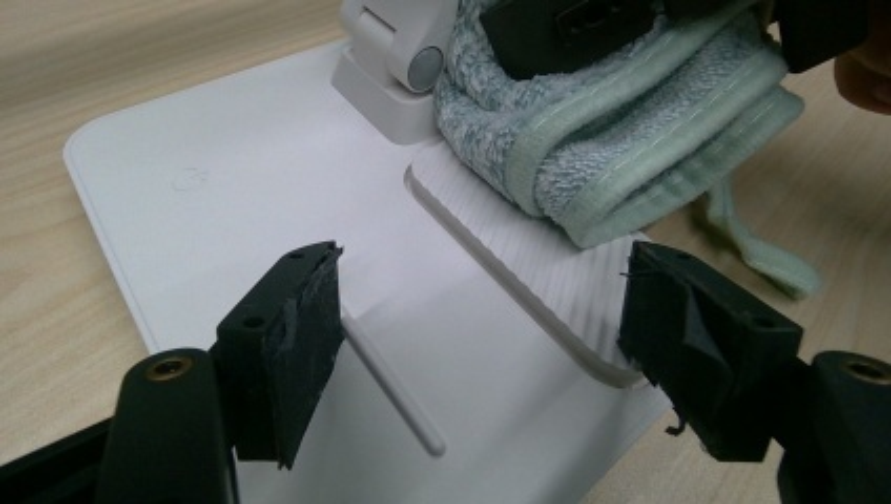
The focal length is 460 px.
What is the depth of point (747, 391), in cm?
6.3
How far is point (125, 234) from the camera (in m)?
0.120
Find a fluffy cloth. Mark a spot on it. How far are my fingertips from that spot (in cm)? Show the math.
Where the fingertips would meet: pixel (486, 278), depth ≈ 11.2 cm
Fluffy cloth: pixel (604, 141), depth ≈ 10.9 cm
Ahead = object depth − fingertip depth = 10.9 − 11.2 = -0.3 cm
Right of the fingertips ≈ 2.8 cm
Down from the fingertips ≈ -3.3 cm
Total distance = √(ahead² + right² + down²) = √((-0.3)² + 2.8² + (-3.3)²) = 4.3 cm
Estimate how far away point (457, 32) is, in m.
0.125
